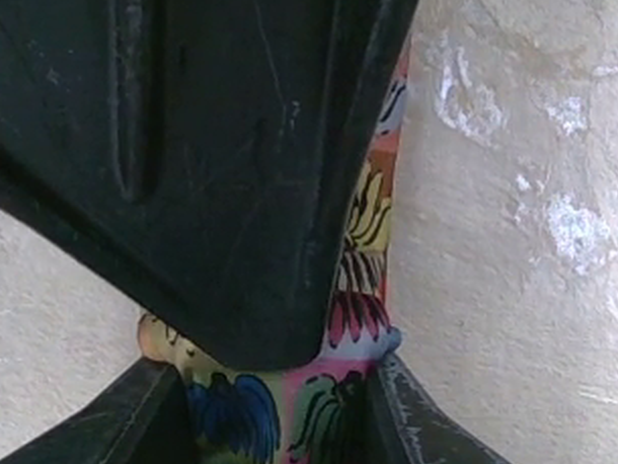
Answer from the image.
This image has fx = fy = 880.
What's the camera's distance to the spot at pixel (27, 274)? -> about 167 mm
What's the camera's distance to the spot at pixel (558, 100)? -> about 167 mm
What's the camera's distance to the spot at pixel (244, 229)? -> about 99 mm
What's the camera's distance to the spot at pixel (193, 262)? -> about 100 mm
What's the camera's distance to the spot at pixel (432, 75)? -> about 168 mm
What's the camera's distance to the spot at pixel (359, 331)? -> about 133 mm
From the camera's point of view, is the spot at pixel (570, 67) more than 400 mm away? Return a boolean. -> false
